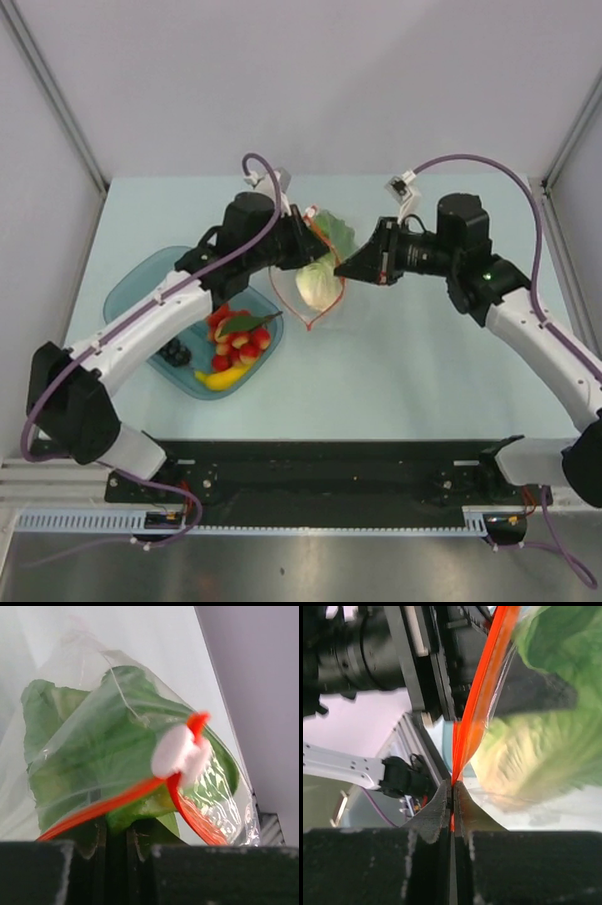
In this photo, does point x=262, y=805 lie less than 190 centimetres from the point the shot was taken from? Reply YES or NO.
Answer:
YES
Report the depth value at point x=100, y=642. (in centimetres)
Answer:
45.5 centimetres
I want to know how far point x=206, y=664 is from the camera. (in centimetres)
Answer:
64.9 centimetres
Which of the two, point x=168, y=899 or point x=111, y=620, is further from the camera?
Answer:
point x=111, y=620
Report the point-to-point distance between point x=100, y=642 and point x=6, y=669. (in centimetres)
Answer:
16.9 centimetres
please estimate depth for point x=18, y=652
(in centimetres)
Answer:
35.9 centimetres
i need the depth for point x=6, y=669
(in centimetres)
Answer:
34.5 centimetres
